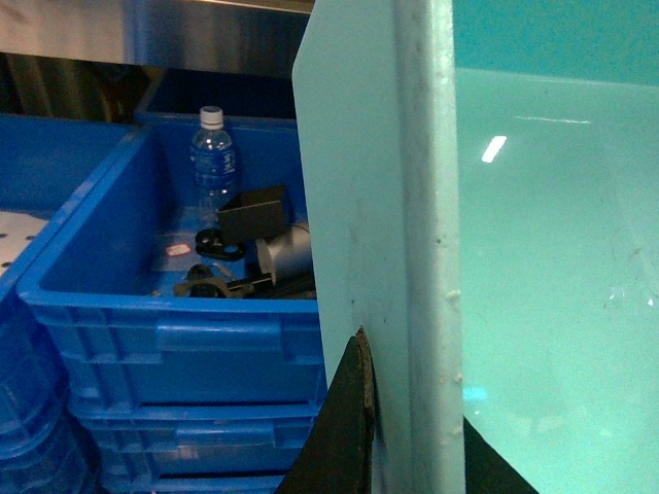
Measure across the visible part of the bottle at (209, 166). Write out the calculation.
Actual size ≈ 6.0 cm
Edge pixels: (194, 168), (235, 164)
Size in the image = sqrt((235 - 194)^2 + (168 - 164)^2) = 41 px
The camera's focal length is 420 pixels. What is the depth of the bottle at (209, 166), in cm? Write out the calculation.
Distance from the camera = focal length * actual size / size in the image = 420 * 6.0 / 41 = 61.5 cm
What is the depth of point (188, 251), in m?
0.64
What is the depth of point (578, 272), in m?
0.19
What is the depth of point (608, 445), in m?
0.18
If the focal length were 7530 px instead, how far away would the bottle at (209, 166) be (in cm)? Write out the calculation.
Distance from the camera = focal length * actual size / size in the image = 7530 * 6.0 / 41 = 1102.0 cm
